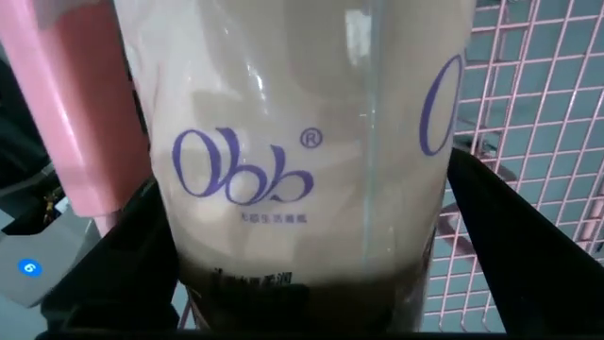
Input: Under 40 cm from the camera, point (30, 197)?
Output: no
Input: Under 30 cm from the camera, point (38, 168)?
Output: no
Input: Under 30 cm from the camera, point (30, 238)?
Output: no
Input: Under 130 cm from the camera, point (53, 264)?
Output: yes
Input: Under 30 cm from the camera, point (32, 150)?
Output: no
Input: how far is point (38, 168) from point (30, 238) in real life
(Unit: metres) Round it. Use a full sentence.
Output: The real-world distance between point (30, 238) and point (38, 168) is approximately 0.16 m.
